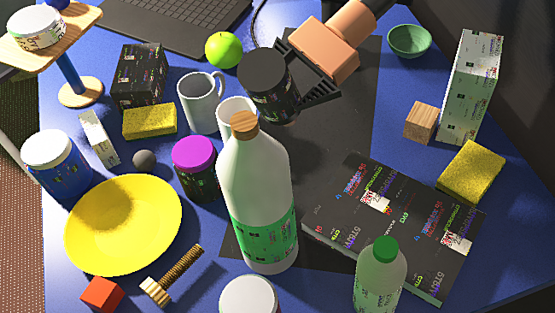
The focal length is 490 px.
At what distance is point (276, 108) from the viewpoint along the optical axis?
0.697 metres

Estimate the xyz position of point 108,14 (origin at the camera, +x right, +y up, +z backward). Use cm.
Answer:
(-38.1, 32.2, -114.5)

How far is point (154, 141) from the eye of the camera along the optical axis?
0.929m

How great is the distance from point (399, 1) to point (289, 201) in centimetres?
36.0

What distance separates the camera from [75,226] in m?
0.815

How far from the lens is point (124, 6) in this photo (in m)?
1.160

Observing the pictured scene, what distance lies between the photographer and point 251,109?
87.9 centimetres

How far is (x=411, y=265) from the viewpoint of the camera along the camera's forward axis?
711 mm

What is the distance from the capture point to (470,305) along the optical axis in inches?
27.47

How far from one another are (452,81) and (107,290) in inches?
23.72

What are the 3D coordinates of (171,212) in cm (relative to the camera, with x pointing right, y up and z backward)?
(-17.2, -9.1, -81.9)

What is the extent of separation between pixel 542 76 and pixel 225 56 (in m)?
0.600

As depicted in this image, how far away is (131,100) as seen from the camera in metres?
0.940

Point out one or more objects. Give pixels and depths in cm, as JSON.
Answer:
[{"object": "mug", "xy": [203, 105], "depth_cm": 86.7}, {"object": "jar", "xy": [197, 168], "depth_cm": 75.8}, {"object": "box", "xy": [139, 76], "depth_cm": 94.3}]

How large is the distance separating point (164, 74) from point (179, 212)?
1.099 feet
